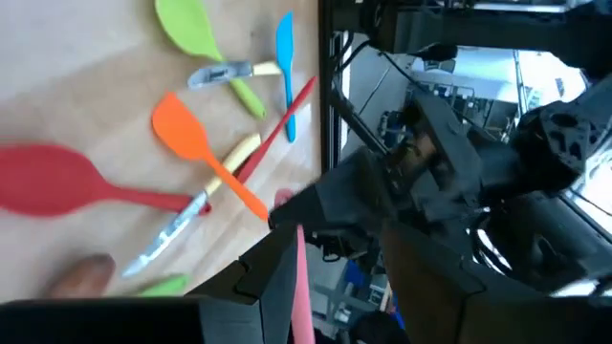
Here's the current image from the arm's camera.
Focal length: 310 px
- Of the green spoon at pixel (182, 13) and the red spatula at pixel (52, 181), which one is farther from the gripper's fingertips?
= green spoon
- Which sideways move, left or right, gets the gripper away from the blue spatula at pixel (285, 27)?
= right
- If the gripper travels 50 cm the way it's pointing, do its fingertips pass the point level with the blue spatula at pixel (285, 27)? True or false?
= True.
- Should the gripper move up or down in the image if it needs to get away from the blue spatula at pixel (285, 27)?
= down
